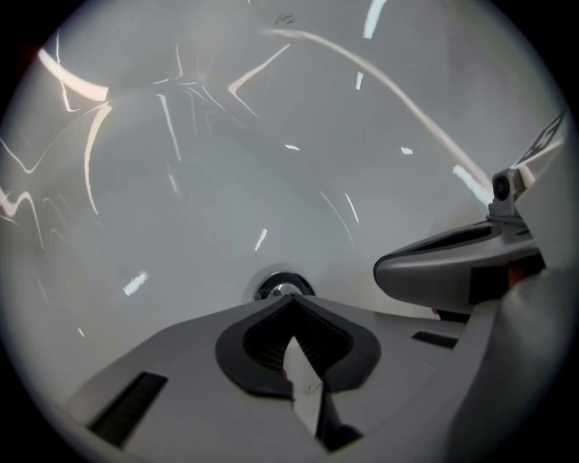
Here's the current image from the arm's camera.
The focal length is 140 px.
Pixel (226, 233) appears at a camera distance of 0.136 m.
The depth of the bathtub at pixel (227, 182) is 0.153 m.
Pixel (261, 219) lies at roughly 0.154 m from the camera.
Measured from the camera, pixel (358, 150) is 0.159 m away.
From where the picture was taken, pixel (166, 220) is about 0.122 m away.
